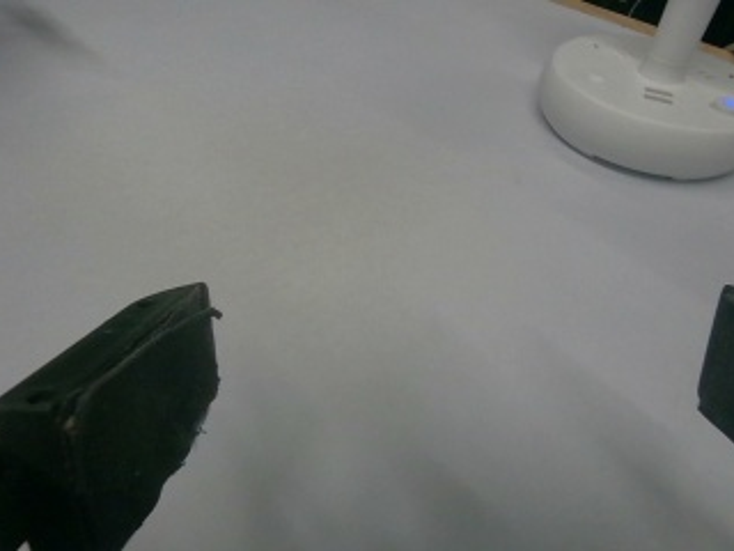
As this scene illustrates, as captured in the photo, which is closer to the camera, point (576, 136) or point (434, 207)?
point (434, 207)

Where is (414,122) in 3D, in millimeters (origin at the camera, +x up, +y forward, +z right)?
(81, 263, 25)

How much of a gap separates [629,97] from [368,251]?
0.15 meters

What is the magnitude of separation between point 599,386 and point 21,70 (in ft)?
1.08

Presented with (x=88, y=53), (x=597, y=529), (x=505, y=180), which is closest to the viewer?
(x=597, y=529)

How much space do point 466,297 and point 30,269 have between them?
15.3 centimetres

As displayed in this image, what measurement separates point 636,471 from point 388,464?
0.07 m

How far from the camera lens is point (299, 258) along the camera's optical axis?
190 mm

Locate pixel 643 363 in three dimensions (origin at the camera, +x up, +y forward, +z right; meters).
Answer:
(-0.029, 0.158, 0.091)

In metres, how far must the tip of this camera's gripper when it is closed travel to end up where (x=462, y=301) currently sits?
0.07

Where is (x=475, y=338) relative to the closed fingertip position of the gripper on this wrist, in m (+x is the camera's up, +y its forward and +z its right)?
(-0.015, 0.053, 0.019)

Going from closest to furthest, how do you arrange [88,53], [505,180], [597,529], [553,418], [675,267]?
[597,529] < [553,418] < [675,267] < [505,180] < [88,53]

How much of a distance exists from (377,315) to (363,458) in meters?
0.05

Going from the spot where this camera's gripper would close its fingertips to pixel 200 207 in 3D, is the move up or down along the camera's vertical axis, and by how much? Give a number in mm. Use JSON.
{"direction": "up", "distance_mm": 34}

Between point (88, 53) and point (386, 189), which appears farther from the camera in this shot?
point (88, 53)

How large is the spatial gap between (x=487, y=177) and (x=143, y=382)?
0.19 m

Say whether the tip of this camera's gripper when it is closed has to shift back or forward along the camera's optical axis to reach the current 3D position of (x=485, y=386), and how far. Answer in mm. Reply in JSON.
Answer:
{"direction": "forward", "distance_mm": 40}

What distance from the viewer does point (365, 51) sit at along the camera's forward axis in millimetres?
325

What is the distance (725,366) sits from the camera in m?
0.08

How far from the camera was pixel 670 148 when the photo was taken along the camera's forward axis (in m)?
0.21

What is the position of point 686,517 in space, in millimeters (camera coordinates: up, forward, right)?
(-64, 124, 84)

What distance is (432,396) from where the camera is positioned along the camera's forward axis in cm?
14.9

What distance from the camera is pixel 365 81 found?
11.57 inches

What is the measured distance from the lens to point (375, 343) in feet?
0.53

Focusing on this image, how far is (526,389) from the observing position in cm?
15.1

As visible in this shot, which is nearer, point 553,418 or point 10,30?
point 553,418

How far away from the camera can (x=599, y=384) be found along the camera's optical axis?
15.2 centimetres
